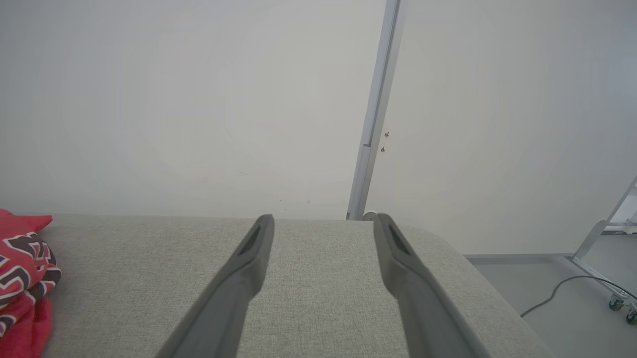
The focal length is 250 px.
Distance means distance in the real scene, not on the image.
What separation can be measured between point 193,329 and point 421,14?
65.1cm

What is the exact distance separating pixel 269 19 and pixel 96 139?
409mm

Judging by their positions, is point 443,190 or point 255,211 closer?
point 255,211

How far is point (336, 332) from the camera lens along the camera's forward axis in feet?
0.766

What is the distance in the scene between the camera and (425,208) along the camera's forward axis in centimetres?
75.5

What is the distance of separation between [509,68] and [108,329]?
879 mm

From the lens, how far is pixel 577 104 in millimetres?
688

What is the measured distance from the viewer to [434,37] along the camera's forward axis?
1.781 ft

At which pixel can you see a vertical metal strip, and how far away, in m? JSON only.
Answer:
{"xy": [373, 115], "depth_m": 0.561}

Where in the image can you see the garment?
[25,268]

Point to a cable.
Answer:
(555, 290)

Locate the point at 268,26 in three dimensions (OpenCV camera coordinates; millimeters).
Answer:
(-91, -281, 449)

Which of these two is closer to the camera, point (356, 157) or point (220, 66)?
point (220, 66)

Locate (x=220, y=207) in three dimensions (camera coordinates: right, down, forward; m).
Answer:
(-0.229, 0.070, 0.580)

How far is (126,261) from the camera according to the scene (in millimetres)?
281

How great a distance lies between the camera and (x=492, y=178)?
74.8 centimetres

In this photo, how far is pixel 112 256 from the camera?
0.286m

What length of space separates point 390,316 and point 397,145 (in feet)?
1.535

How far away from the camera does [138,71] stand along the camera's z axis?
1.434 feet

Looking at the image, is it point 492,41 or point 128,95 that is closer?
point 128,95
